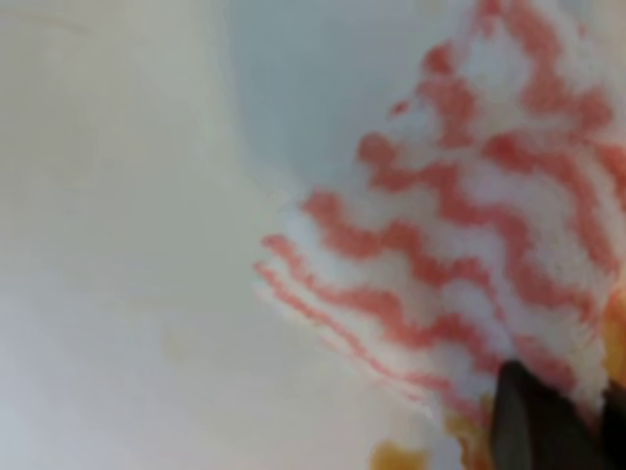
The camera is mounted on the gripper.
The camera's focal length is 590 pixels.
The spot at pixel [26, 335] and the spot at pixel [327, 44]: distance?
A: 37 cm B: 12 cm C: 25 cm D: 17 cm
B
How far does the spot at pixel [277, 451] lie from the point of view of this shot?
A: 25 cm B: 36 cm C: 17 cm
C
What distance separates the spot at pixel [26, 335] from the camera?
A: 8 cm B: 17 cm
B
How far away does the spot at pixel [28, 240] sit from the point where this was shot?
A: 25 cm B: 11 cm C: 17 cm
C
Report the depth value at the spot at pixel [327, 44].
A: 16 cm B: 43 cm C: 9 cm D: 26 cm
A
